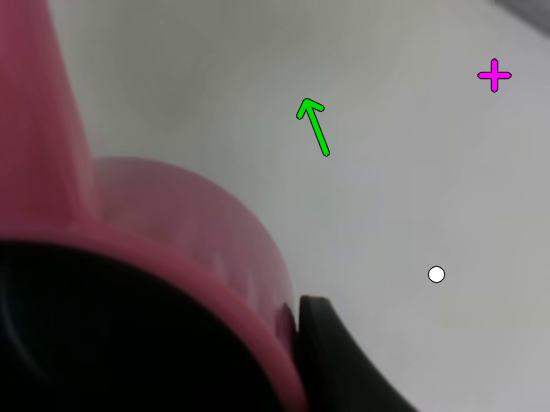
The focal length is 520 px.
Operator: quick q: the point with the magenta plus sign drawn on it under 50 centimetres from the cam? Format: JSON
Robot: {"result": true}
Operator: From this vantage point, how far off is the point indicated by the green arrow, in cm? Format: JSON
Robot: {"result_cm": 31.6}
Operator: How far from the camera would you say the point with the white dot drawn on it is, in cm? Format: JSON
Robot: {"result_cm": 31.3}
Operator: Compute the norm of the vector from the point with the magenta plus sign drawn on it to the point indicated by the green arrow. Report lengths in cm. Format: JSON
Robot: {"result_cm": 11.2}
